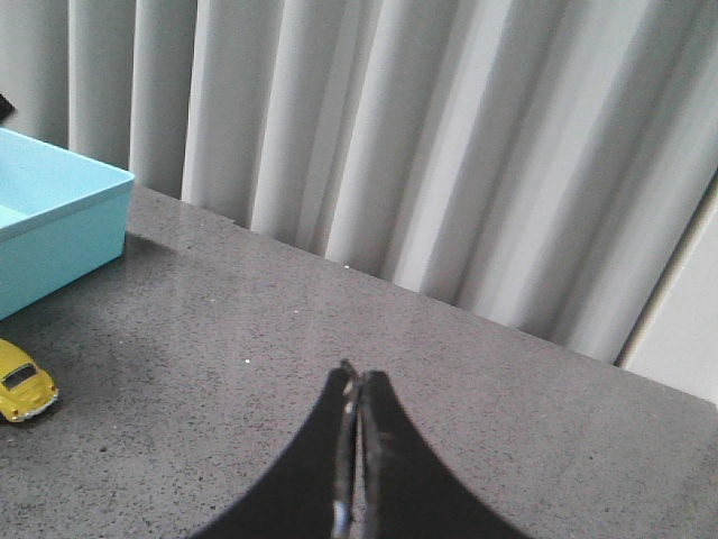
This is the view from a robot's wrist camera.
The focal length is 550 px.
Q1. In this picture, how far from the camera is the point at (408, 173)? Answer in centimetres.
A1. 74.1 centimetres

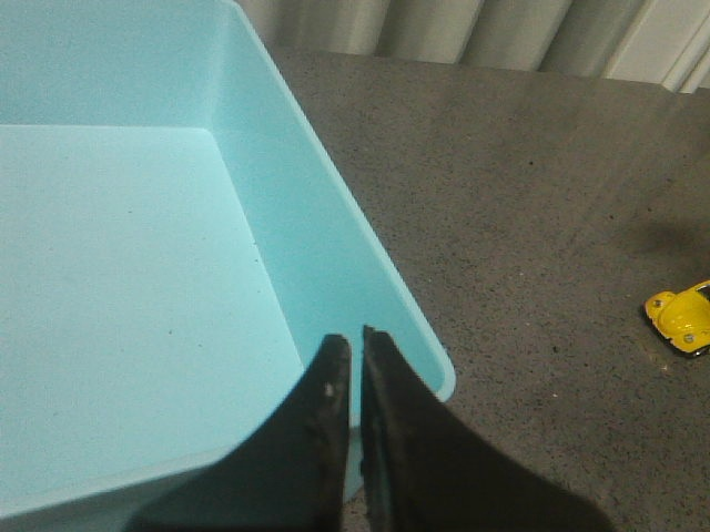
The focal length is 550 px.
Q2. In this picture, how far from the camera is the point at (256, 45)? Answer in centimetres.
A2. 31.8 centimetres

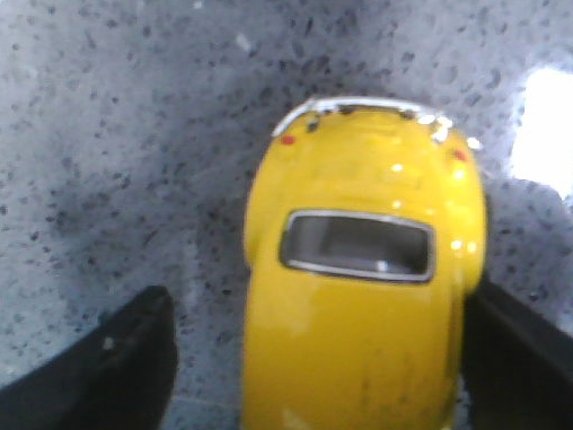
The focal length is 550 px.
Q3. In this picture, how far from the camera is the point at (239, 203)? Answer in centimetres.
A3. 12.2 centimetres

